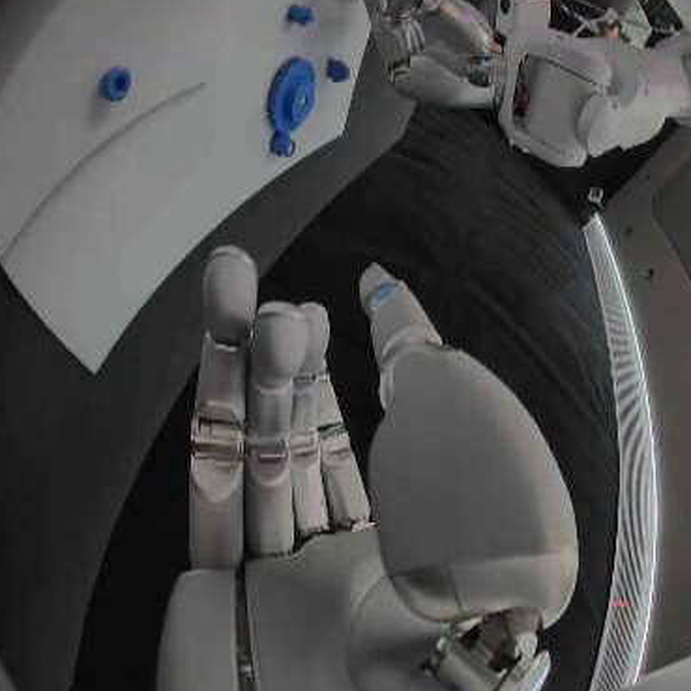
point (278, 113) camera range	19 centimeters
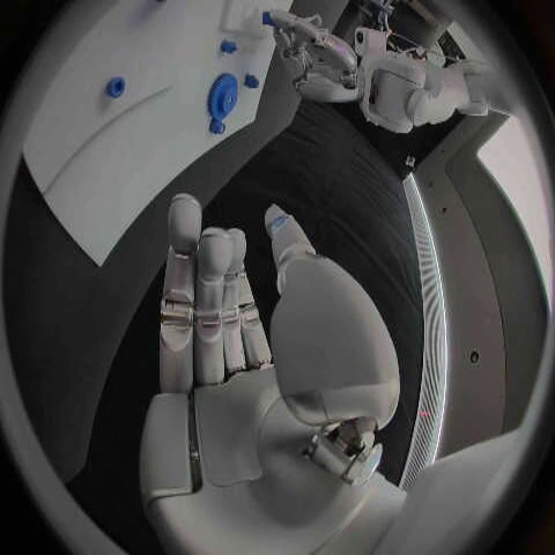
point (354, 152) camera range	157 centimeters
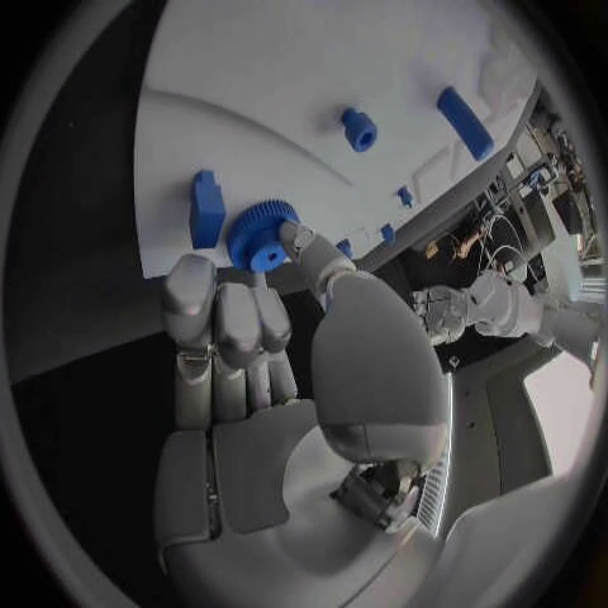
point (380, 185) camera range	14 centimeters
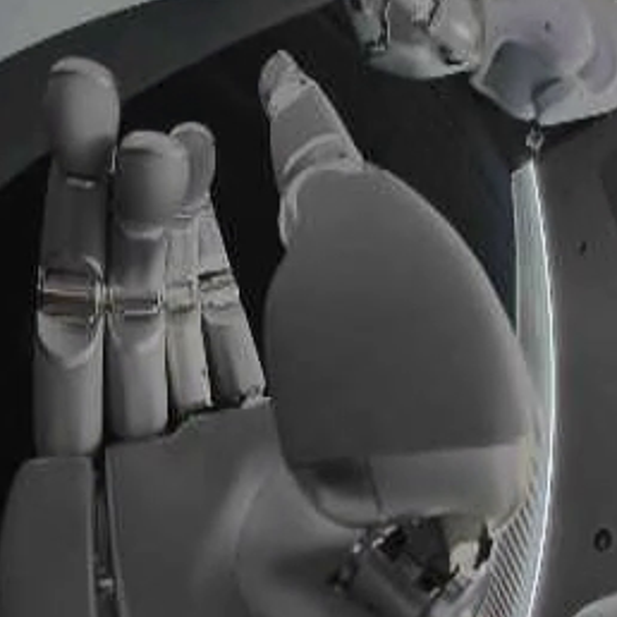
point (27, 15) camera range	10 centimeters
